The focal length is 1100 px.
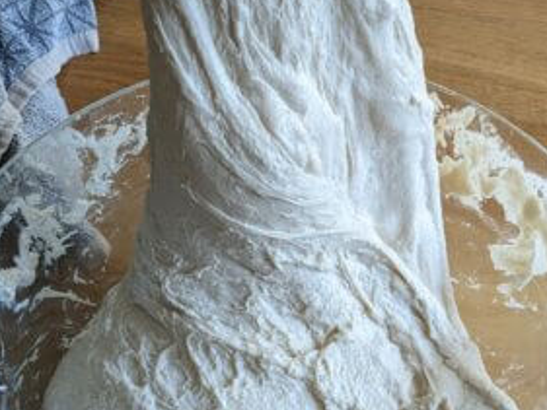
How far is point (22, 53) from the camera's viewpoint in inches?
24.0

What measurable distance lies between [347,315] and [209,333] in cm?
5

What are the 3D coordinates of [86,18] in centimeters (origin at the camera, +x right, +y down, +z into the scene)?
(-11, -11, 65)

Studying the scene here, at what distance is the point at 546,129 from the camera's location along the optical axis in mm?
627

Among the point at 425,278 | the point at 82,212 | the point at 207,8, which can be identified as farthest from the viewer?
the point at 82,212

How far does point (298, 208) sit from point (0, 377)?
0.56ft

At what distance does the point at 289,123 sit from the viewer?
0.39m

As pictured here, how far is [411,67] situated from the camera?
42 centimetres

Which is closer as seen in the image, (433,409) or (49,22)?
(433,409)

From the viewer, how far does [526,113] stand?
63 cm

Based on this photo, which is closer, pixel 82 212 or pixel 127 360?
pixel 127 360

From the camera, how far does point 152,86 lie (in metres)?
0.40

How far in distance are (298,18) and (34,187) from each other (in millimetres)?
190

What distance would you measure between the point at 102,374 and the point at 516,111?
1.04 ft

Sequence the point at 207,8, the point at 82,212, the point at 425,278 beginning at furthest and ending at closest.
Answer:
1. the point at 82,212
2. the point at 425,278
3. the point at 207,8

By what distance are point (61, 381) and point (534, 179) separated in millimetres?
245

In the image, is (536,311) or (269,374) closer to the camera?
(269,374)

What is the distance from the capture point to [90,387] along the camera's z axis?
43cm

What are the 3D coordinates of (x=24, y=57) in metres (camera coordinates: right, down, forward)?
(-0.14, -0.08, 0.61)

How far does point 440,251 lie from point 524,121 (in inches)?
8.0

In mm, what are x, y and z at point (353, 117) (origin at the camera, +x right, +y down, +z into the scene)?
(31, -34, 421)

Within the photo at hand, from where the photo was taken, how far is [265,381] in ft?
1.35

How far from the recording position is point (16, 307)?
1.65 feet
